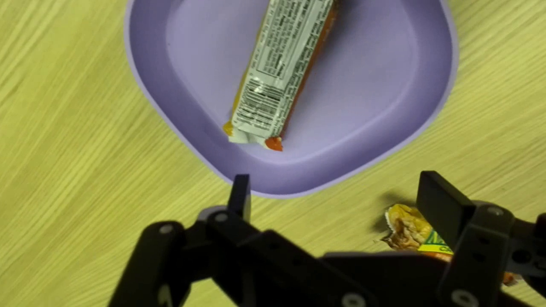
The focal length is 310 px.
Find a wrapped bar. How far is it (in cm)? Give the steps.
Position in the image: (280, 72)
Opposite edges: (250, 58), (305, 78)
Apparent size = √((305 - 250)² + (78 - 58)²) = 59 px
Physical size ≈ 3.7 cm
Distance = focal length · physical size / apparent size = 310 · 3.7 / 59 = 19.4 cm
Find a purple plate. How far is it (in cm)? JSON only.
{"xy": [366, 85], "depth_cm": 22.4}
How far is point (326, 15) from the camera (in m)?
0.179
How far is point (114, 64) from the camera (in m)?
0.240
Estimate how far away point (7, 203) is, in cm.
32.3
